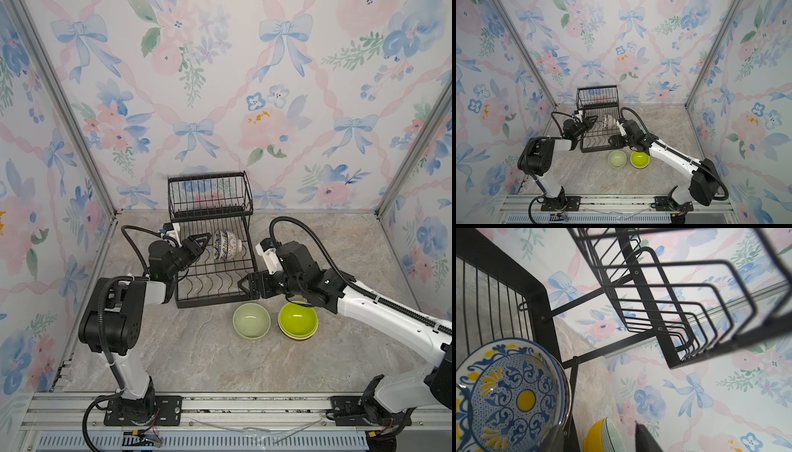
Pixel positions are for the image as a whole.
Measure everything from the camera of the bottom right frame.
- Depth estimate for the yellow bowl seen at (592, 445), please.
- 0.354 m.
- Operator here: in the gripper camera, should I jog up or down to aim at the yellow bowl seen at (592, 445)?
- Down.
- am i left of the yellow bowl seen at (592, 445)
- No.
